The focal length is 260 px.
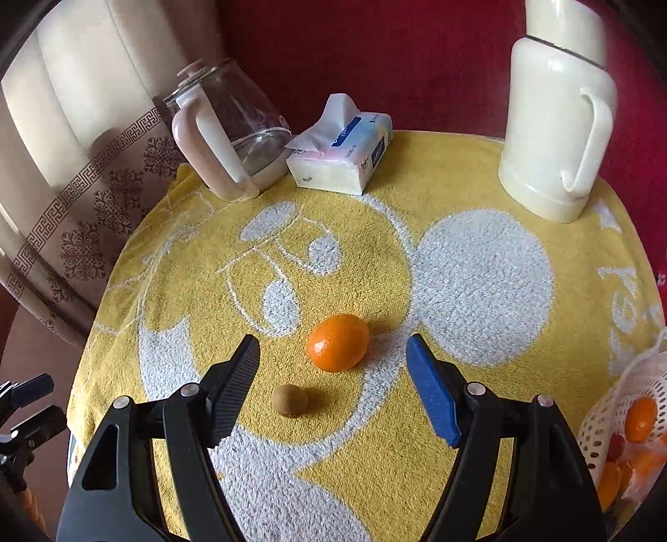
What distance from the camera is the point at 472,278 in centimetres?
18.7

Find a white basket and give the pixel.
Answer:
[613,421]

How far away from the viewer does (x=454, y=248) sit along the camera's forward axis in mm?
208

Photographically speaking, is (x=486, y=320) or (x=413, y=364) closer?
(x=413, y=364)

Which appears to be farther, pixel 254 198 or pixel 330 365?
pixel 254 198

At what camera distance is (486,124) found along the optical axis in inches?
20.17

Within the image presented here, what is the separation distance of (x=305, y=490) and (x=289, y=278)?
17.9 cm

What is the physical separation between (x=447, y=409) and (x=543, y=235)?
22.4 centimetres

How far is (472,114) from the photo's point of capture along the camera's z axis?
0.517 metres

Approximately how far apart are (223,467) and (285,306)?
0.154 meters

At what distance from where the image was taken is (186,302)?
0.255m

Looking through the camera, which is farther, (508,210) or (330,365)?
(508,210)

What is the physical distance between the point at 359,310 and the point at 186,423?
15.9 centimetres

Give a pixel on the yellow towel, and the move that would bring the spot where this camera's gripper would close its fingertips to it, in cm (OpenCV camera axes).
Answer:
(397, 445), offset (4.4, 7.8, 1.0)

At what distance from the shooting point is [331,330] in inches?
6.48

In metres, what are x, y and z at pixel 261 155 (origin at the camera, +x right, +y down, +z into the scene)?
(-0.096, -0.163, 0.320)

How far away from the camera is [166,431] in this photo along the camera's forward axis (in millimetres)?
53

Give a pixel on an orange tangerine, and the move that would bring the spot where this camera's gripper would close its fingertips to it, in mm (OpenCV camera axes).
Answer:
(337, 342), offset (4, 8, 31)

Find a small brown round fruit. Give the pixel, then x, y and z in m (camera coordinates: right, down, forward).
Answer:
(290, 400), at (-0.026, 0.084, 0.154)

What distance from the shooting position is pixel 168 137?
529 mm

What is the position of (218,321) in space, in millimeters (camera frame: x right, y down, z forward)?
(-110, 47, 232)
